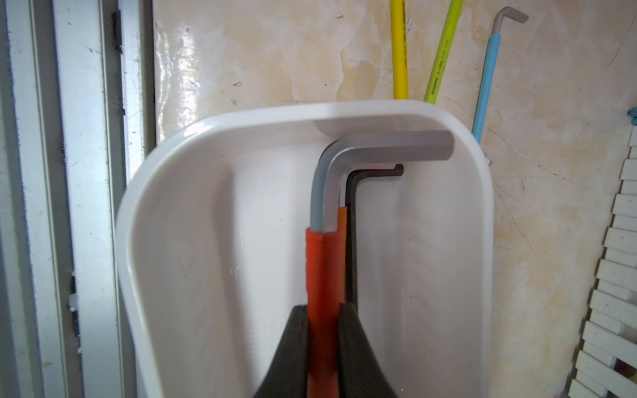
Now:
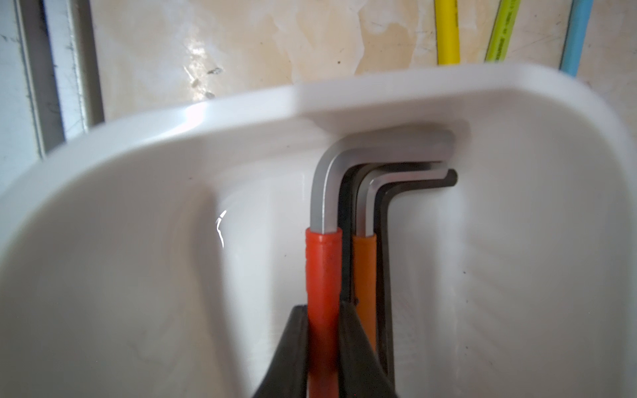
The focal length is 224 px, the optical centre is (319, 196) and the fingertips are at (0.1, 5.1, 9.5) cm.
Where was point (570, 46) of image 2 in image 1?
[483, 86]
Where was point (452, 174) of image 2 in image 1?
[399, 167]
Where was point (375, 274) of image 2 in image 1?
[345, 235]
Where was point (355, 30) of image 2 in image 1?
[337, 63]
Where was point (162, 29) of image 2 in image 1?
[202, 52]
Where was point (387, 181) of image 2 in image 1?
[356, 168]
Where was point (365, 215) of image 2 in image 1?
[339, 192]
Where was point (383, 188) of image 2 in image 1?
[353, 173]
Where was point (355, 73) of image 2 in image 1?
[337, 92]
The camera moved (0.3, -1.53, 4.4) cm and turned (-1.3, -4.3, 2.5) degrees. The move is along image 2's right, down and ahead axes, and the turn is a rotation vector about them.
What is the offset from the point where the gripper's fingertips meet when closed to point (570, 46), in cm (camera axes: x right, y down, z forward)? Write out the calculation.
In image 1: (483, 86)
Lens distortion: small
Corrected for the turn = (483, 86) rotated by (1.3, 4.3, -2.5) degrees = (507, 65)
Parallax in x = 507 − 570 = -63 px
Pixels from centre = 507 − 319 = 188 px
Depth = (focal length × move right − pixels from centre × move ahead) ÷ parallax = (224 × 0.3 − 188 × 4.4) ÷ (-63) = (67.2 − 827.2) ÷ (-63) = -760 ÷ (-63) = 12.1 cm
Right of the camera ≈ 13.7 cm
Down from the camera ≈ -7.6 cm
Offset = (right, down, depth) − fingertips = (13.7, -7.6, 12.1) − (0.1, 5.1, 9.5) = (13.6, -12.7, 2.6) cm
Would closing now pinch that exact spot? no
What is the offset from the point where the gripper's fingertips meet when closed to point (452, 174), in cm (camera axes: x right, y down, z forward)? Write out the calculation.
In image 1: (399, 167)
Lens distortion: small
Corrected for the turn = (399, 167) rotated by (1.3, 4.3, -2.5) degrees = (417, 157)
Parallax in x = 417 − 452 = -35 px
Pixels from centre = 417 − 319 = 98 px
Depth = (focal length × move right − pixels from centre × move ahead) ÷ parallax = (224 × 0.3 − 98 × 4.4) ÷ (-35) = (67.2 − 431.2) ÷ (-35) = -364 ÷ (-35) = 10.4 cm
Right of the camera = (x − centre x) × depth ÷ focal length = (452 − 319) × 10.4 ÷ 224 = 6.2 cm
Down from the camera = (y − centre y) × depth ÷ focal length = (174 − 196) × 10.4 ÷ 224 = -1.0 cm
Offset = (right, down, depth) − fingertips = (6.2, -1.0, 10.4) − (0.1, 5.1, 9.5) = (6.1, -6.1, 0.9) cm
Would closing now pinch that exact spot? no
